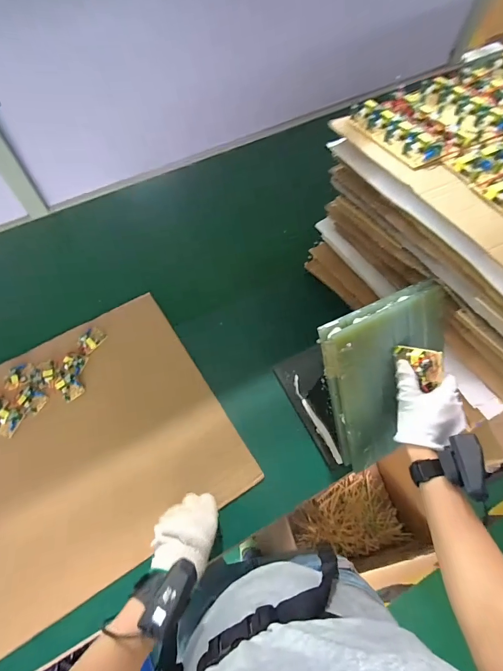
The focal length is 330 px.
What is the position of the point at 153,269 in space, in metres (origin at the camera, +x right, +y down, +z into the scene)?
(-0.231, -0.152, 0.775)

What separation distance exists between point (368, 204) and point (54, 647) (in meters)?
0.769

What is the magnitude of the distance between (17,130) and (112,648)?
2.782ft

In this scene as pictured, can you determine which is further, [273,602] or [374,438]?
[374,438]

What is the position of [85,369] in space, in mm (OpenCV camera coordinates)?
(-298, 62, 575)

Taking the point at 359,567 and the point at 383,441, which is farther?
the point at 359,567

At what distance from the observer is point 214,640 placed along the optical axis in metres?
0.323

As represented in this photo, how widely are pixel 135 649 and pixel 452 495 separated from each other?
379 mm

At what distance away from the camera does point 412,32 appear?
3.397 feet

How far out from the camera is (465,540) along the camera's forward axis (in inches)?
13.89

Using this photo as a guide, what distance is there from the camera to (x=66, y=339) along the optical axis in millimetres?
585

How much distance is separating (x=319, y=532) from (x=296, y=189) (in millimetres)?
1001

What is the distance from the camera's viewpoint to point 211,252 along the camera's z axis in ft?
2.757

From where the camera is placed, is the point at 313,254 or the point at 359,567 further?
the point at 359,567

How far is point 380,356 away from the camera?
0.455m

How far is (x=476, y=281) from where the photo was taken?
40.0 cm

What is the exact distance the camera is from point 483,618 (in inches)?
12.06

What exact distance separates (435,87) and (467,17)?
747 mm

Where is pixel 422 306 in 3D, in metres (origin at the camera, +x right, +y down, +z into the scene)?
(0.227, -0.037, 0.458)

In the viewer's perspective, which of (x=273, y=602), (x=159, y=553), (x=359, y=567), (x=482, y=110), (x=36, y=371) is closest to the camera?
(x=273, y=602)

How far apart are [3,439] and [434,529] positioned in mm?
644

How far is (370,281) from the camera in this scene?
59.2cm

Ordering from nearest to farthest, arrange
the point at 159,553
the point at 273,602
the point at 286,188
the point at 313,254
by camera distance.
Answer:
the point at 273,602 < the point at 159,553 < the point at 313,254 < the point at 286,188
